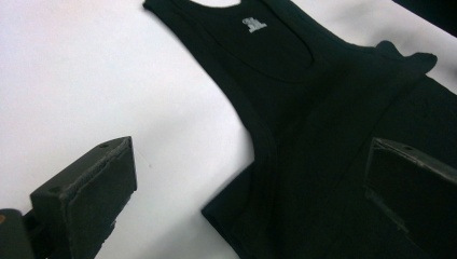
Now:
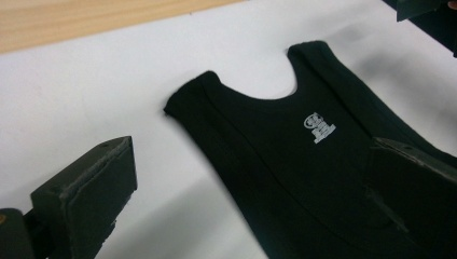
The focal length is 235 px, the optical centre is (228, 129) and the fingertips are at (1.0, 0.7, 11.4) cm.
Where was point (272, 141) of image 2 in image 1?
[218, 27]
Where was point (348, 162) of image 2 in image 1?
[274, 43]
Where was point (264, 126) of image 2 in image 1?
[213, 20]
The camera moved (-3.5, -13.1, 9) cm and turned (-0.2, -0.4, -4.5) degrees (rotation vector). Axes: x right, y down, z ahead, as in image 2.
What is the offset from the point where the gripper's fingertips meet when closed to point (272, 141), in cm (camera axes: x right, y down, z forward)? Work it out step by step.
In image 1: (218, 27)
Lens distortion: small
With the camera's turn undone = (218, 27) rotated by (0.2, 0.4, 4.5) degrees = (228, 26)
Disparity in y = 26 - 141 = -115 px
Pixels from centre = 26 - 129 = -103 px
Depth = (focal length · move down - pixels from centre · move ahead) / disparity = (235 · (-13.1) - (-103) · 9) / (-115) = (-3078.5 - (-927)) / (-115) = -2151.5 / (-115) = 18.7 cm
Right of the camera = (x - centre x) · depth / focal length = (272 - 228) · 18.7 / 235 = 3.5 cm
Down from the camera = (y - centre y) · depth / focal length = (141 - 129) · 18.7 / 235 = 1.0 cm
From the fingertips = (right, down, depth) - fingertips = (3.5, 1.0, 18.7) - (1.0, 0.7, 11.4) = (2.5, 0.3, 7.3) cm
Between the fingers? no
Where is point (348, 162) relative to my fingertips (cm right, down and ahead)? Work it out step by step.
In image 1: (274, 43)
Lens distortion: small
With the camera's turn undone = (274, 43) rotated by (0.2, 0.4, 4.5) degrees = (282, 46)
Disparity in y = 46 - 162 = -116 px
Pixels from centre = 46 - 129 = -83 px
Depth = (focal length · move down - pixels from centre · move ahead) / disparity = (235 · (-13.1) - (-83) · 9) / (-116) = (-3078.5 - (-747)) / (-116) = -2331.5 / (-116) = 20.1 cm
Right of the camera = (x - centre x) · depth / focal length = (348 - 228) · 20.1 / 235 = 10.3 cm
Down from the camera = (y - centre y) · depth / focal length = (162 - 129) · 20.1 / 235 = 2.8 cm
From the fingertips = (right, down, depth) - fingertips = (10.3, 2.8, 20.1) - (1.0, 0.7, 11.4) = (9.3, 2.1, 8.7) cm
Between the fingers? no
